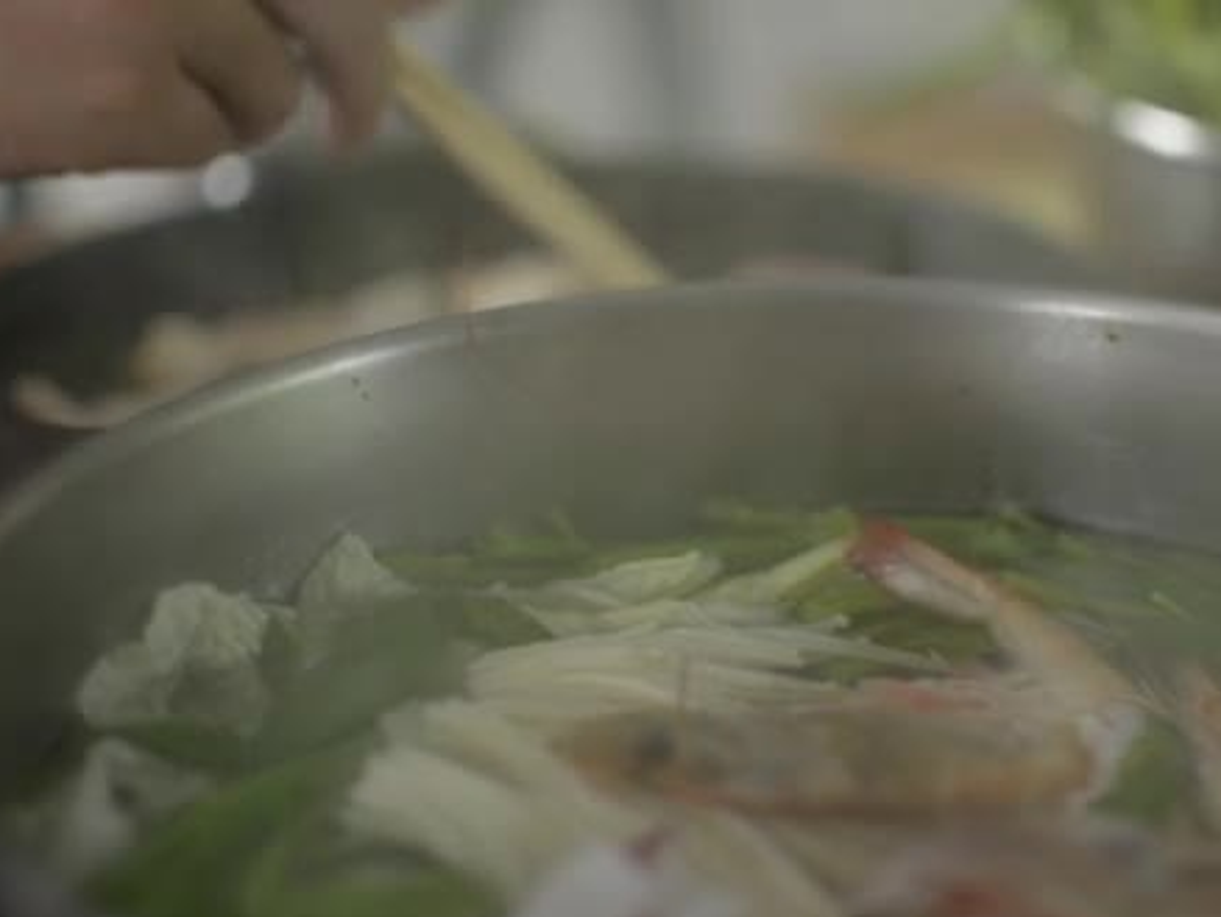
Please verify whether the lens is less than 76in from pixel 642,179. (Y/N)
Y.
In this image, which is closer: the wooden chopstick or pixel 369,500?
Pixel 369,500.
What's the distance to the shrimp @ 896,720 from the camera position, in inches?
About 26.7in.
